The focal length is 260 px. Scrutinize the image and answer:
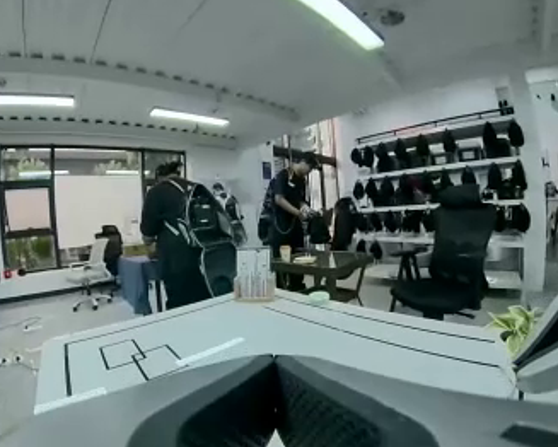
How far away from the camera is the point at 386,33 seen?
7.812 ft

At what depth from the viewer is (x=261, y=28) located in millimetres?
2283

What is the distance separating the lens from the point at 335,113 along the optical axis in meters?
4.262

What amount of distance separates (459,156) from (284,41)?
2.343 metres

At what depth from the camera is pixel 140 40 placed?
2131 millimetres

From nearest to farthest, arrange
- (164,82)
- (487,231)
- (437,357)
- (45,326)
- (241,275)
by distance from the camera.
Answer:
(437,357), (241,275), (487,231), (45,326), (164,82)

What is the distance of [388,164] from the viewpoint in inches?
121.72

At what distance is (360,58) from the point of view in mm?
2924

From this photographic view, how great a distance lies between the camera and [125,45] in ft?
7.053

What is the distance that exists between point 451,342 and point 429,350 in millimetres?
49

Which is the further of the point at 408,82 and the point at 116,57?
the point at 408,82

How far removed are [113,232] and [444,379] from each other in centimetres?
439.5

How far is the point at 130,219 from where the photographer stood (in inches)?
172.09

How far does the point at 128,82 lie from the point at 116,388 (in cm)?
343.5

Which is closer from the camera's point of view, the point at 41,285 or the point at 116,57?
the point at 116,57

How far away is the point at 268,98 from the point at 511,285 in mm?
4174

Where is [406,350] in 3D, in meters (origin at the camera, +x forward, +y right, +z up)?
(0.353, 0.200, -0.196)

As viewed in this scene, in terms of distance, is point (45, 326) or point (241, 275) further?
point (45, 326)

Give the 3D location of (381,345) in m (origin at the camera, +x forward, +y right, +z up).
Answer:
(0.381, 0.168, -0.198)

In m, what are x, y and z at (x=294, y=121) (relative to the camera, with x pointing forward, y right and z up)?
(4.669, 0.292, 1.910)

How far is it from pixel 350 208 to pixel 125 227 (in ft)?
12.906

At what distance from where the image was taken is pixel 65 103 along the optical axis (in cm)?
232.7

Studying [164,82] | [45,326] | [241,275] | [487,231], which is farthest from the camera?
[164,82]
